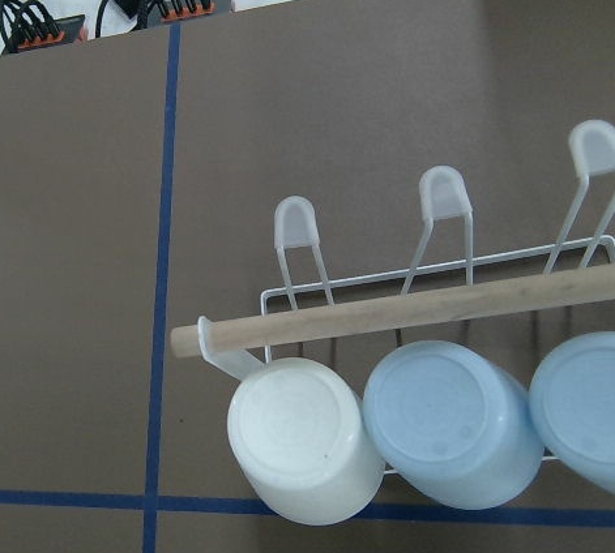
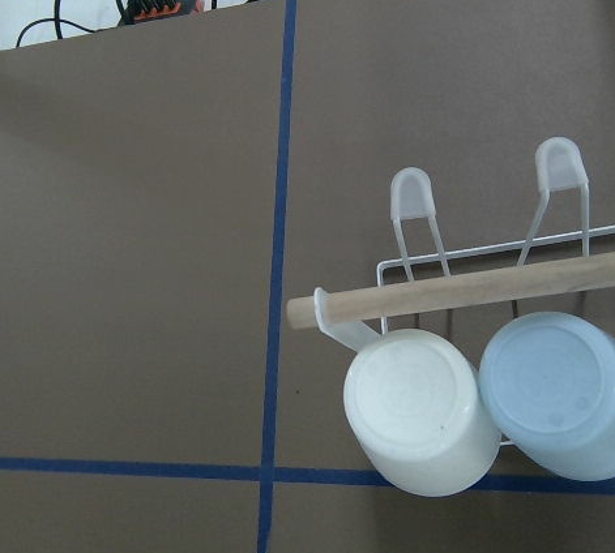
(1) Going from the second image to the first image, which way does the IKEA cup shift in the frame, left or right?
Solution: Left.
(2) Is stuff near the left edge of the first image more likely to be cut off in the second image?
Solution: No.
